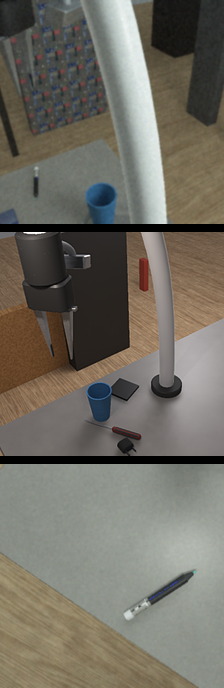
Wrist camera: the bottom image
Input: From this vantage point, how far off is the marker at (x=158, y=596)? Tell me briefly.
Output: Depth: 458mm.
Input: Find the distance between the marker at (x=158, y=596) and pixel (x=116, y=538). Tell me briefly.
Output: They're about 86mm apart.
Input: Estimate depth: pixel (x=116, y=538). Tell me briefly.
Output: Around 457mm.
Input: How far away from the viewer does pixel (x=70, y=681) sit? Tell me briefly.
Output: The depth is 1513mm.
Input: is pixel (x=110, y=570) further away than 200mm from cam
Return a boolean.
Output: true
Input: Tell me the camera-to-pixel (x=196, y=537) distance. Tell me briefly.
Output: Estimated at 438mm.
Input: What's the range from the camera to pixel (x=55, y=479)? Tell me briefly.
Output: About 449mm from the camera.
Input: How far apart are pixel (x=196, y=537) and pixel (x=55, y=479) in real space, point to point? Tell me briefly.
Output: Somewhere around 176mm.
